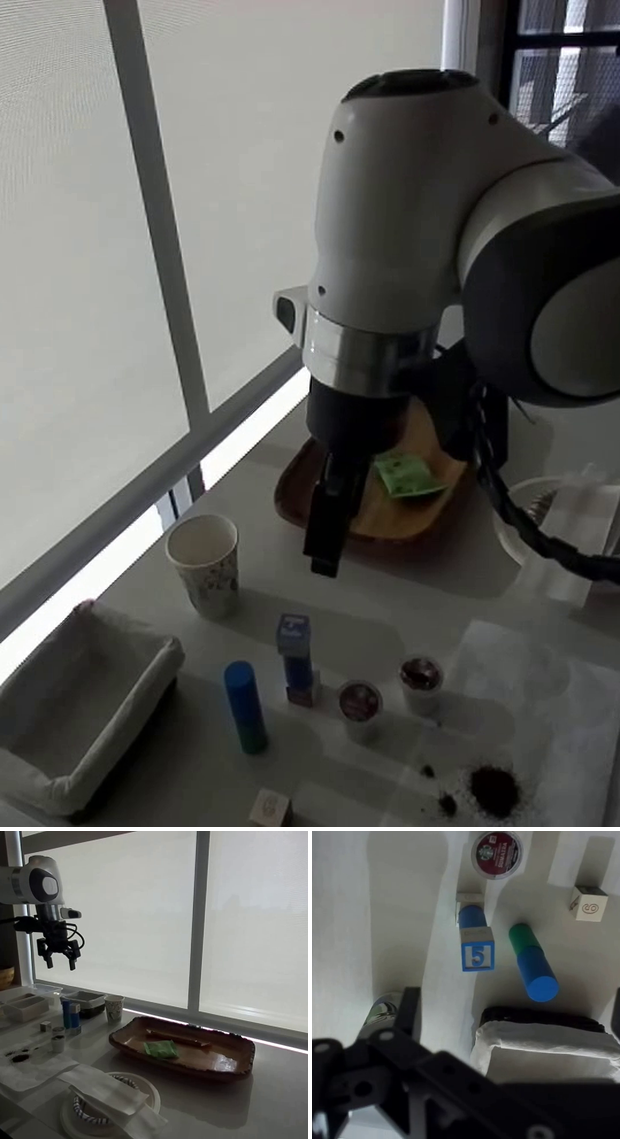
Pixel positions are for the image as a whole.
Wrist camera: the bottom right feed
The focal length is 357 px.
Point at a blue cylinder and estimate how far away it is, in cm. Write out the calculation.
Pixel: (472, 916)
Edges: (458, 917), (483, 914)
Span in the image = sqrt((483 - 458)**2 + (917 - 914)**2) = 25 px
True span ~ 2.6 cm
Depth = focal length * true span / span in the image = 357 * 2.6 / 25 = 37.1 cm
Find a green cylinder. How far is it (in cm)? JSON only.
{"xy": [524, 937], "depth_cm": 39.7}
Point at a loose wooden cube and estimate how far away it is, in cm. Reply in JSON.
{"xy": [589, 905], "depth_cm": 38.4}
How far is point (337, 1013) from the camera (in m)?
0.491
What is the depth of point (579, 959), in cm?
45.1
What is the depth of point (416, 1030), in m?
0.131
